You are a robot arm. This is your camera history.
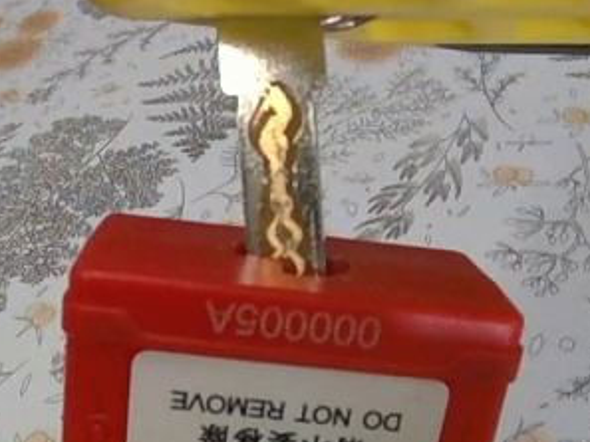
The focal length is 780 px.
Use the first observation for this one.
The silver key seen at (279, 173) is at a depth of 68 mm.
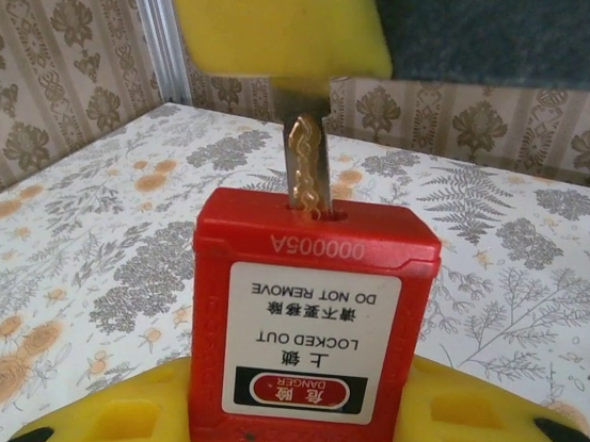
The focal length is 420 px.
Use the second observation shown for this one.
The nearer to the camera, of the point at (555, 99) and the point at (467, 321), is the point at (467, 321).
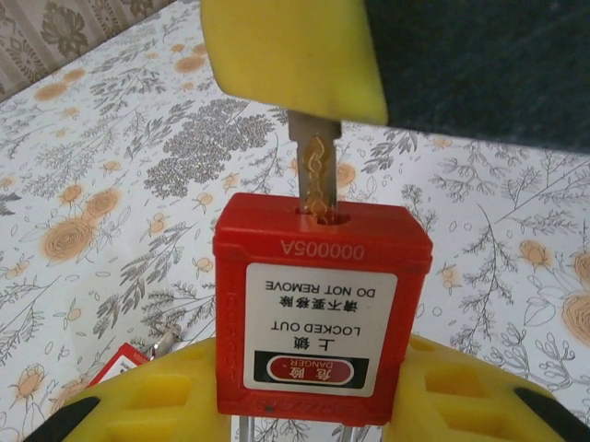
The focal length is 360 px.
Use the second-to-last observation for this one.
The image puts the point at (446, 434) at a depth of 60 mm.
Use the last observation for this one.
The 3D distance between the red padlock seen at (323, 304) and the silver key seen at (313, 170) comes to 25 mm.
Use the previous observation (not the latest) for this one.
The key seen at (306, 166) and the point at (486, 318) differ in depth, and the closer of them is the key seen at (306, 166).
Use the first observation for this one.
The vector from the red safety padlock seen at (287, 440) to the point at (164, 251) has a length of 20 mm.
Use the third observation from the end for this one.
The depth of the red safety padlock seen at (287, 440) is 64 mm.
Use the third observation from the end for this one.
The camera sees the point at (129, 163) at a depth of 416 mm.
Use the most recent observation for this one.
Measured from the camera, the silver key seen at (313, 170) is 66 mm away.
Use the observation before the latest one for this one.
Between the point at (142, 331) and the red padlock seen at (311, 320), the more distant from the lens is the point at (142, 331).
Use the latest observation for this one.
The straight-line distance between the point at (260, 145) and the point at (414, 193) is 157 mm.
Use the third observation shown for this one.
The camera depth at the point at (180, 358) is 78 mm.
